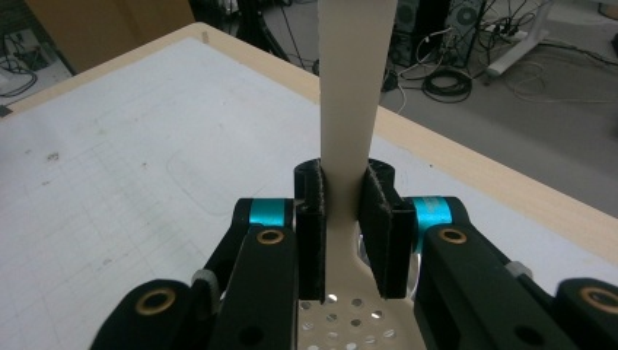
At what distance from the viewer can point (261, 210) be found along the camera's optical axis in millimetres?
84

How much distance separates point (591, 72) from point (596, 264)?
1675 mm

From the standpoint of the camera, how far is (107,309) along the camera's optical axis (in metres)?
0.307

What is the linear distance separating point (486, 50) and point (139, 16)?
187.4 cm

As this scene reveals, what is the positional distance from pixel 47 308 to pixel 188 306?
1.221 ft

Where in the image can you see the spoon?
(350, 110)

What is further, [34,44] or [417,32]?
[34,44]

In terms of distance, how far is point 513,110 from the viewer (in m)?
1.360

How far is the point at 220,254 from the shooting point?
74mm

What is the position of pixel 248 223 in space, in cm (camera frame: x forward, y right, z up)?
(8.1, -1.5, -1.3)

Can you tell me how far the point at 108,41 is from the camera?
1.710 m

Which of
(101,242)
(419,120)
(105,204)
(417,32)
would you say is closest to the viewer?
(101,242)

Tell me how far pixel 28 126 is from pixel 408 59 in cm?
153.3

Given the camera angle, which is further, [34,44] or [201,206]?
[34,44]

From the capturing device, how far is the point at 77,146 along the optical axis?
1.572 ft

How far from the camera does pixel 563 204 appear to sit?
13.00 inches

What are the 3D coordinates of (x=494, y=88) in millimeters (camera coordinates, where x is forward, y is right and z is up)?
(1465, 865, 401)

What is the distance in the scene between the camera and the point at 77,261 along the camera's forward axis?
1.134 feet
